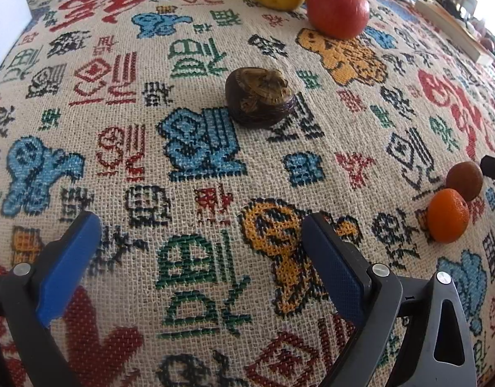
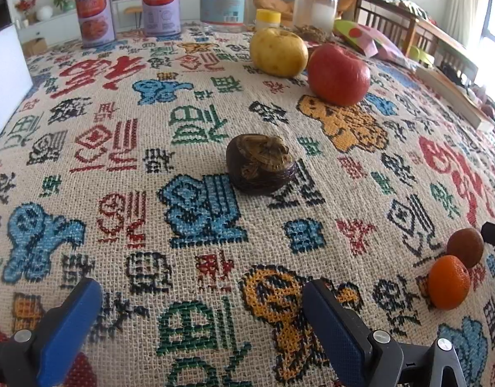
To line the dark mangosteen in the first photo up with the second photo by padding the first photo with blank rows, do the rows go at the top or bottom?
Top.
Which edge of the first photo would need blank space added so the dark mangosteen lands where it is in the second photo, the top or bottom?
Top.
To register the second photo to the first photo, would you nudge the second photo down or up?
Up.
